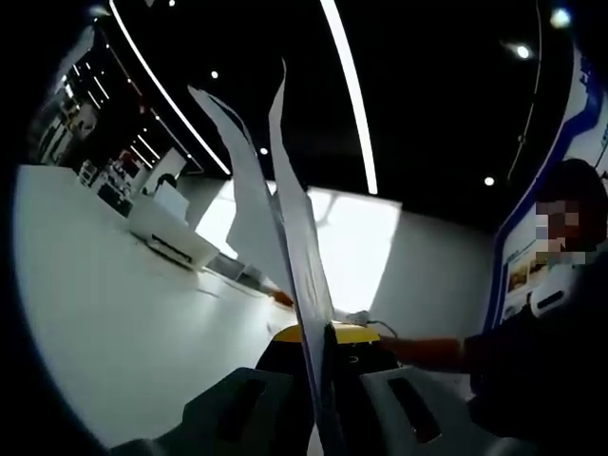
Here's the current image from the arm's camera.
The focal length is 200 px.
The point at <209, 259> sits 2.6 ft from the camera.
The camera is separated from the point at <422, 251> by 7.9 ft.
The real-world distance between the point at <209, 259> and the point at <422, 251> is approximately 8.1 ft.
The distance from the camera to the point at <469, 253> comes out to 7.1 ft.
